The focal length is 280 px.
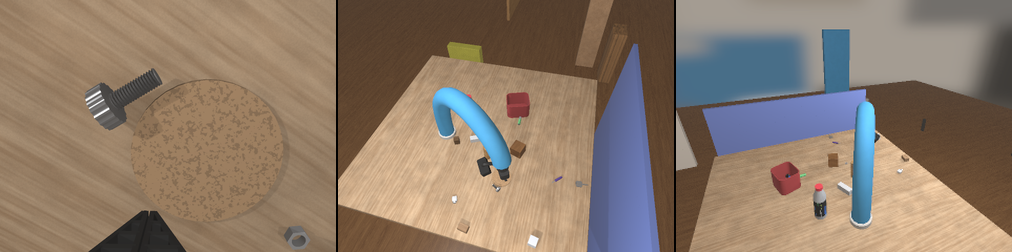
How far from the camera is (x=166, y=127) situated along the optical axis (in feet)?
0.529

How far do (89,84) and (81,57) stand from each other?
1.5cm

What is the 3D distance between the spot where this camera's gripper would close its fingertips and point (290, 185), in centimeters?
10.2

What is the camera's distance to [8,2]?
0.149 m

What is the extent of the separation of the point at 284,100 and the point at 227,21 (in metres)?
0.054

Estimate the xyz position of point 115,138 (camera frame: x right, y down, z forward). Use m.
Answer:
(-0.031, 0.008, 0.169)

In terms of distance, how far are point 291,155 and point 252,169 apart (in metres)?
0.025

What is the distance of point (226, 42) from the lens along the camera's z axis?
15.0 centimetres

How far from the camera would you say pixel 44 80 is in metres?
0.160

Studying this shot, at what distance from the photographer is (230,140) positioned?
0.162 meters

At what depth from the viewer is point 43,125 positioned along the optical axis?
0.168 m

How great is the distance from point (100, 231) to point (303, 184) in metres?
0.134

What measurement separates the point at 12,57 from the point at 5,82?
1.5 centimetres

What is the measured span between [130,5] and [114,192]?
110 mm

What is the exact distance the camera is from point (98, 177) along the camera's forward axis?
0.579 ft

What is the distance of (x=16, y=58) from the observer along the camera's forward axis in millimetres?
158

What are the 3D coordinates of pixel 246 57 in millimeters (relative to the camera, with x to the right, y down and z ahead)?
(43, -37, 152)

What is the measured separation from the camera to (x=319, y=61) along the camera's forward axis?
0.495 feet

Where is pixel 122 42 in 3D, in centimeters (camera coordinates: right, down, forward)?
(-2.5, -4.5, 15.3)
